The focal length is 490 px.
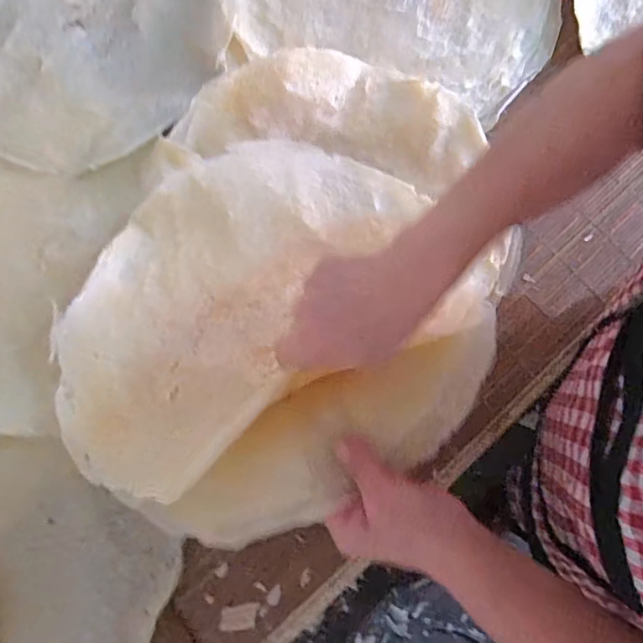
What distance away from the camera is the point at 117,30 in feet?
1.96

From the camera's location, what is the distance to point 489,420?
1.430ft

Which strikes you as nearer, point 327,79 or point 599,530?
point 599,530

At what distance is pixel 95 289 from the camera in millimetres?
484

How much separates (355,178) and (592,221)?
9.48 inches

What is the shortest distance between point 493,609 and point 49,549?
362mm

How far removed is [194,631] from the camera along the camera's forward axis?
42.7 centimetres

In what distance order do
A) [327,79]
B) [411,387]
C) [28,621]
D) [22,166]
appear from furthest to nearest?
[22,166]
[327,79]
[28,621]
[411,387]

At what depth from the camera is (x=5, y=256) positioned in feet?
1.76

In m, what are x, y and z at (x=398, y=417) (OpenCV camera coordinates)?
(0.059, 0.069, 0.359)

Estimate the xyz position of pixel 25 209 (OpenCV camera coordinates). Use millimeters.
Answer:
(-302, -119, 549)

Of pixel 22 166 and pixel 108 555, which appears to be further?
pixel 22 166

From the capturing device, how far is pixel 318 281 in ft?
1.03

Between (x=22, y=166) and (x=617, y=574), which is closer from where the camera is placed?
(x=617, y=574)

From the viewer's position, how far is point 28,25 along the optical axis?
60.2 centimetres

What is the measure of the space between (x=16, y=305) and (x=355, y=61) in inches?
16.59

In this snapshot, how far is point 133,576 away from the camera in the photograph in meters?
0.44

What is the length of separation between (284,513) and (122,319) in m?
0.25

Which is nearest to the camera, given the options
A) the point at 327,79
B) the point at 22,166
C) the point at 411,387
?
the point at 411,387

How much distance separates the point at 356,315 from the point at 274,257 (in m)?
0.21

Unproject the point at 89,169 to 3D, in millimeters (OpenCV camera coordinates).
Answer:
(-240, -162, 545)

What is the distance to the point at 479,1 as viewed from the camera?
0.51m

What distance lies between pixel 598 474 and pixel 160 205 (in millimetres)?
441
